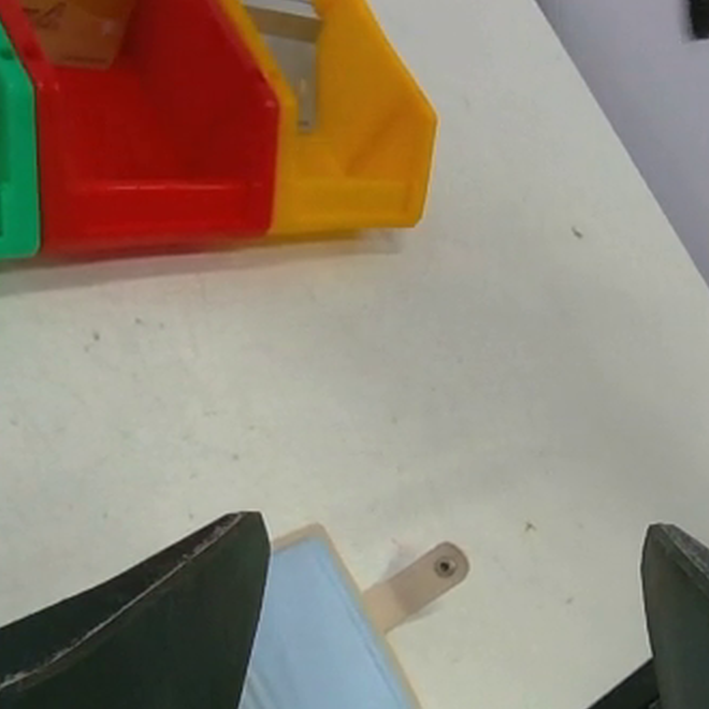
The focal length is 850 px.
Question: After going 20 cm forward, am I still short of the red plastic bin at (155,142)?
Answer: Yes.

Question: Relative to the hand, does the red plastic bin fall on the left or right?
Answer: Left.

